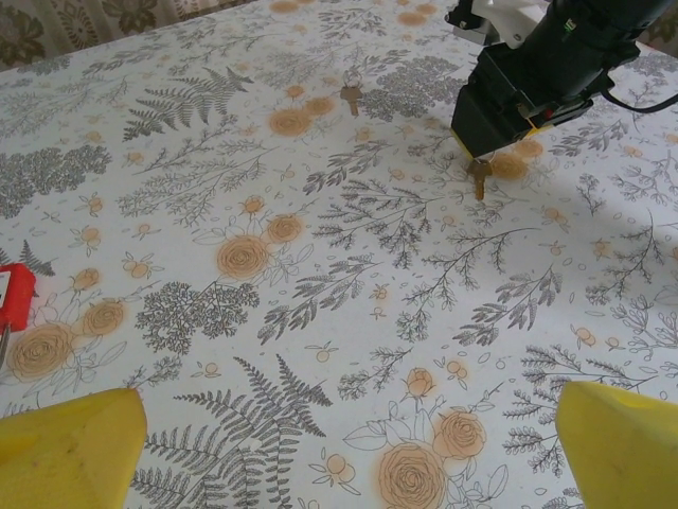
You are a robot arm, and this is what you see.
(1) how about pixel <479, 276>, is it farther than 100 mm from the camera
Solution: yep
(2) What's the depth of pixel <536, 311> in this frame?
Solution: It's about 301 mm away.
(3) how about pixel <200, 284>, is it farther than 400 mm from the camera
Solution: nope
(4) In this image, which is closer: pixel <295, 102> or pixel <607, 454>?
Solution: Pretty sure it's pixel <607, 454>.
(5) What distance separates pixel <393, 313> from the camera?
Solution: It's roughly 298 mm from the lens.
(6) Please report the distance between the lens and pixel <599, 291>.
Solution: It's 313 mm away.
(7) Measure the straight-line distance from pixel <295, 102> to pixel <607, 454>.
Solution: Approximately 434 mm.
